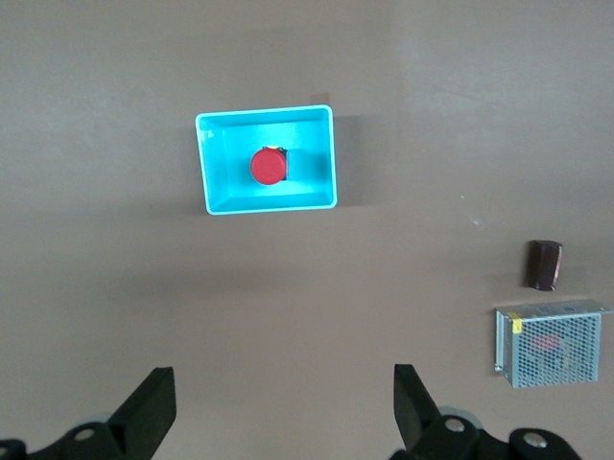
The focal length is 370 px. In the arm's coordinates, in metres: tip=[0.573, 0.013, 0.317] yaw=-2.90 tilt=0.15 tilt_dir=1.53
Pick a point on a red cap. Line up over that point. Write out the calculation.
Red cap: at (270, 167)
Where the gripper would land: (312, 222)
Error right in the picture ≈ -0.041 m
Error up in the picture ≈ 0.076 m
Picture right, in the arm's axes = (cos(yaw), sin(yaw)) = (cos(-2.90), sin(-2.90)) = (-0.971, -0.239)
Picture up, in the arm's axes = (-sin(yaw), cos(yaw)) = (0.239, -0.971)
Move = error right × picture right + error up × picture up = -0.041 × (-0.971, -0.239) + 0.076 × (0.239, -0.971) = (0.058, -0.064) m
New position = tip + move = (0.573, 0.013) + (0.058, -0.064) = (0.631, -0.051) m
Length of the move = √(0.058² + (-0.064)²) = 0.086 m
Lined up to begin with (within 0.02 m)? 0.086 ≥ 0.02, so no
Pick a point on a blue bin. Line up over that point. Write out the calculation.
Blue bin: at (231, 136)
Where the gripper would land: (312, 222)
Error right in the picture ≈ -0.098 m
Error up in the picture ≈ 0.111 m
Picture right, in the arm's axes = (cos(yaw), sin(yaw)) = (cos(-2.90), sin(-2.90)) = (-0.971, -0.239)
Picture up, in the arm's axes = (-sin(yaw), cos(yaw)) = (0.239, -0.971)
Move = error right × picture right + error up × picture up = -0.098 × (-0.971, -0.239) + 0.111 × (0.239, -0.971) = (0.122, -0.084) m
New position = tip + move = (0.573, 0.013) + (0.122, -0.084) = (0.695, -0.071) m
Length of the move = √(0.122² + (-0.084)²) = 0.148 m
Lined up to begin with (within 0.02 m)? 0.148 ≥ 0.02, so no
